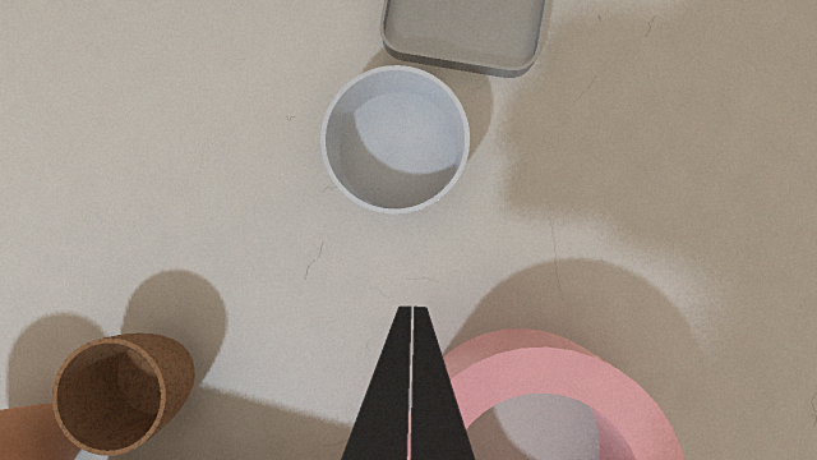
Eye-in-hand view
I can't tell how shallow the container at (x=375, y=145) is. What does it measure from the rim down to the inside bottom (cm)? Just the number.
2.4

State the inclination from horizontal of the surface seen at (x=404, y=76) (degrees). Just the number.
84

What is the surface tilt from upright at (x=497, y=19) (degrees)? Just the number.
90

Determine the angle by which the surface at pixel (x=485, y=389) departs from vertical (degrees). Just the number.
90

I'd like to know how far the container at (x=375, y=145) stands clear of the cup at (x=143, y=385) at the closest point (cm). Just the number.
10.6

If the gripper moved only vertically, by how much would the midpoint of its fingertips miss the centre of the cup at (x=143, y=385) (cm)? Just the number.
13.7

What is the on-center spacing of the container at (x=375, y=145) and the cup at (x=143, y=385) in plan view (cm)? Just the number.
16.3

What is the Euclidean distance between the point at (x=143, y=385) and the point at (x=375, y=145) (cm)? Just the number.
16.4

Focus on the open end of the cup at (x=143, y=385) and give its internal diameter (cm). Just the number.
4.5

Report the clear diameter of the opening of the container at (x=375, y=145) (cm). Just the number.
6.2

